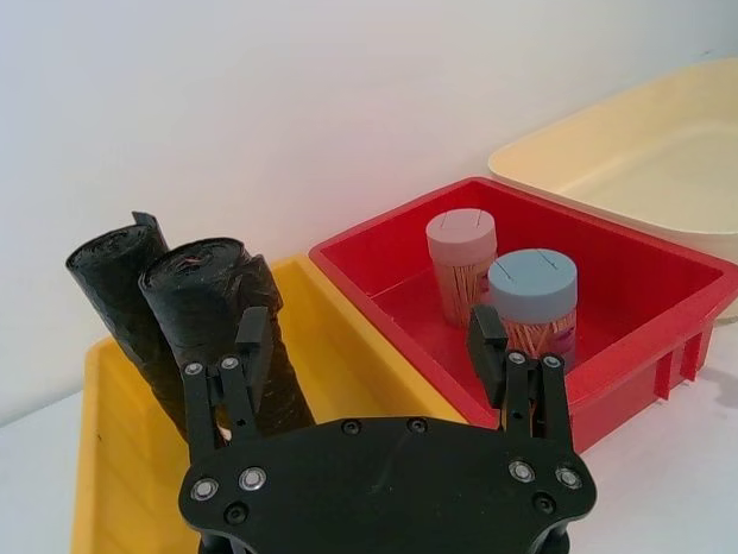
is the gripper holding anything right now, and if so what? The gripper isn't holding anything; there's nothing gripped between its fingers.
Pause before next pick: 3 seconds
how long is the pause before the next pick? The pause before the next pick is 3 seconds.
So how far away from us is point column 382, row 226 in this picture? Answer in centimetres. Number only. 40.9
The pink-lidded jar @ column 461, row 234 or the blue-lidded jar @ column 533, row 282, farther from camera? pink-lidded jar
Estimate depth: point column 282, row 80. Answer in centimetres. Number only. 40.4
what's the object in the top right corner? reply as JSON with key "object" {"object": "cream plastic bin"}
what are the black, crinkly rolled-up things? rolls of black plastic bags
